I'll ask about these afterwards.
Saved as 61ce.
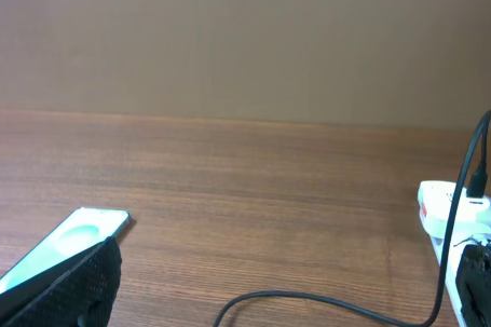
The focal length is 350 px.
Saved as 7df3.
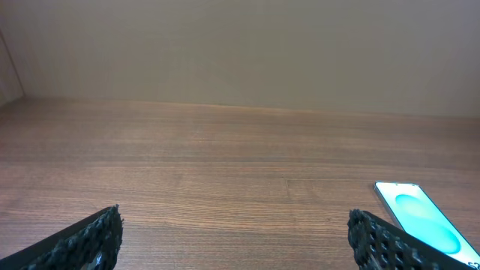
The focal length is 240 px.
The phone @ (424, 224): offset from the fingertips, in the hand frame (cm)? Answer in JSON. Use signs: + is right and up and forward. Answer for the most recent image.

{"right_cm": 23.9, "up_cm": -16.9, "forward_cm": 16.0}

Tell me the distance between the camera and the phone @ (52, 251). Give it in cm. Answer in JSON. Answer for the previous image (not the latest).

{"value_cm": 34.2}

